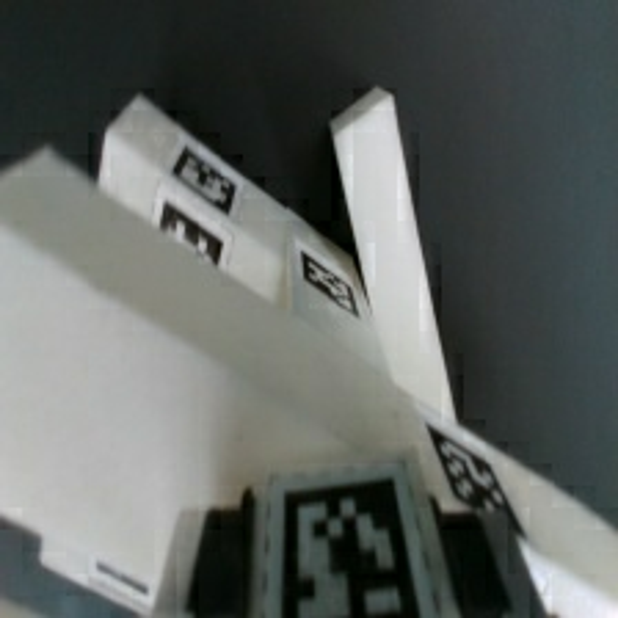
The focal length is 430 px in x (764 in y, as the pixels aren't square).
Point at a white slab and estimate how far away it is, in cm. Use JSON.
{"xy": [368, 142], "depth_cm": 14.3}
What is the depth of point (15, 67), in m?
0.165
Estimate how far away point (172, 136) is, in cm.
16.0
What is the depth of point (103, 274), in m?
0.082
